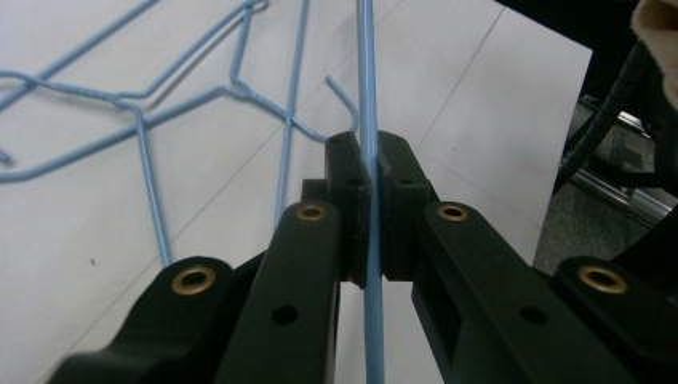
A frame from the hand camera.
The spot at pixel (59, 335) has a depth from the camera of 6.5 inches.
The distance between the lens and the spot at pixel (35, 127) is 8.3 inches.
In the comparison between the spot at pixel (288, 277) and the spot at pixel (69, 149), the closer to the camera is the spot at pixel (288, 277).
